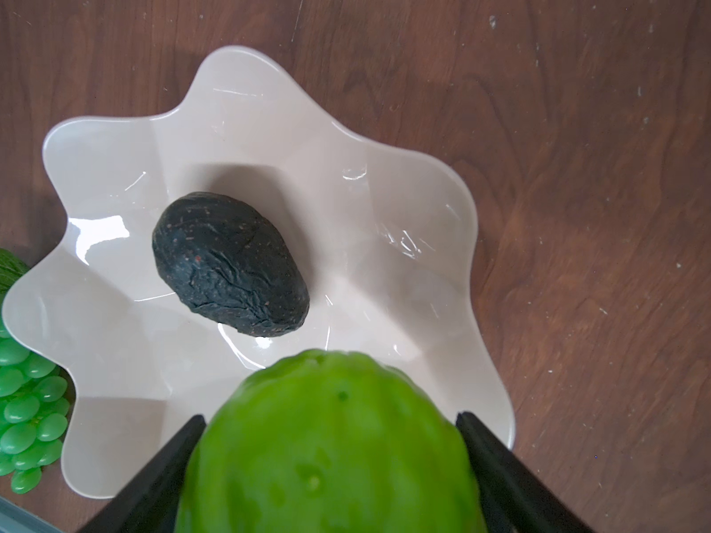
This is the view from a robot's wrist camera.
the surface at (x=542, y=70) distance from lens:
0.160 m
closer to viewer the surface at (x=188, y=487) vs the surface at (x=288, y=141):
the surface at (x=188, y=487)
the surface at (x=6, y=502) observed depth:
0.278 m
